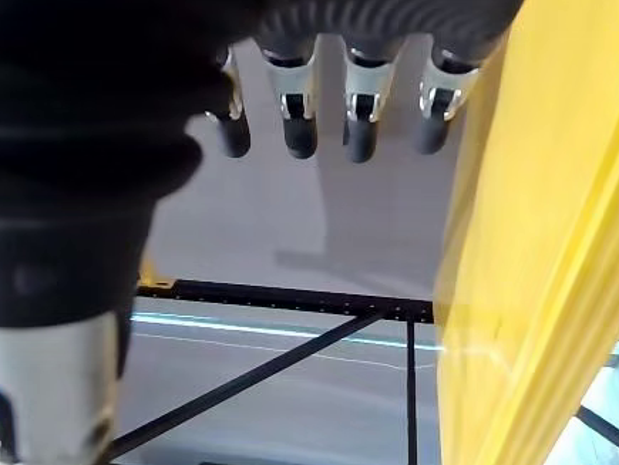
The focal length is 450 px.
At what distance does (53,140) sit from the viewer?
0.060 meters

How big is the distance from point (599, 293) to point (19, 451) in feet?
1.064

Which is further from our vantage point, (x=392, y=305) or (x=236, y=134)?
(x=392, y=305)

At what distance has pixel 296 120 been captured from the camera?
161 millimetres

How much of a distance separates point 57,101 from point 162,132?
0.014 meters

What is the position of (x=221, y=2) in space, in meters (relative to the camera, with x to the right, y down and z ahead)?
(-0.012, -0.030, 0.059)

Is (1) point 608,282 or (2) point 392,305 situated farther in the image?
(2) point 392,305

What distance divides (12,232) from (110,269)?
1.6 cm

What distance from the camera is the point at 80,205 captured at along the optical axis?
0.066 m

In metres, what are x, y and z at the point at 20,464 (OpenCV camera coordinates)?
(-0.059, 0.047, 0.091)

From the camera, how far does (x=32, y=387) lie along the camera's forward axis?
0.080m

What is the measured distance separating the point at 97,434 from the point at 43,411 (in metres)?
0.028

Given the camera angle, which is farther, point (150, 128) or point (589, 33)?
point (589, 33)

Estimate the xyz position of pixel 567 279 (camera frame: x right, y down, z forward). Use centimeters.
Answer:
(16.8, 3.1, 29.3)

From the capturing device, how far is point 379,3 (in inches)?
3.04

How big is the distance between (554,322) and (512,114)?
0.204 m

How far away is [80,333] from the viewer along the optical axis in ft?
0.257

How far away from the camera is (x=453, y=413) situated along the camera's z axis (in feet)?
2.105

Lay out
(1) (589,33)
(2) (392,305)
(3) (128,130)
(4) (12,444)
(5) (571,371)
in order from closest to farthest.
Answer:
(3) (128,130) → (4) (12,444) → (1) (589,33) → (5) (571,371) → (2) (392,305)

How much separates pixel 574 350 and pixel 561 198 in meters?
0.126

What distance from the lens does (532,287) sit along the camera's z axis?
0.339 m

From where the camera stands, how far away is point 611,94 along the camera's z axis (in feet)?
0.752

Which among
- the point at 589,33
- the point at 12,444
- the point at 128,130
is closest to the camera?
the point at 128,130
